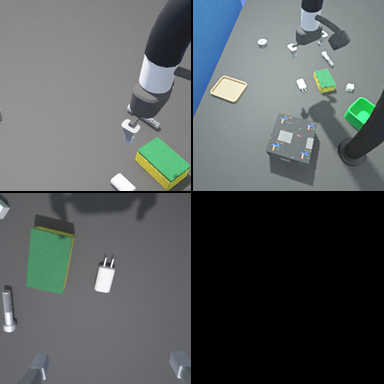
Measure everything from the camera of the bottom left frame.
Q: Looking at this photo, what's the depth of the bolt at (8, 312)? Answer in cm.
A: 32.2cm.
Q: Can you estimate how far the plug at (104, 277) is from the sponge at (49, 259)? Answer in cm.
A: 10.2cm.
Q: The sponge at (49, 259) — depth? Answer in cm.
A: 26.0cm.
Q: Tell me which of the point at (119, 363) and the point at (179, 193) is more distant from the lens.
A: The point at (119, 363).
Q: Which is the more distant of the point at (148, 364) and the plug at (104, 277)?
A: The point at (148, 364).
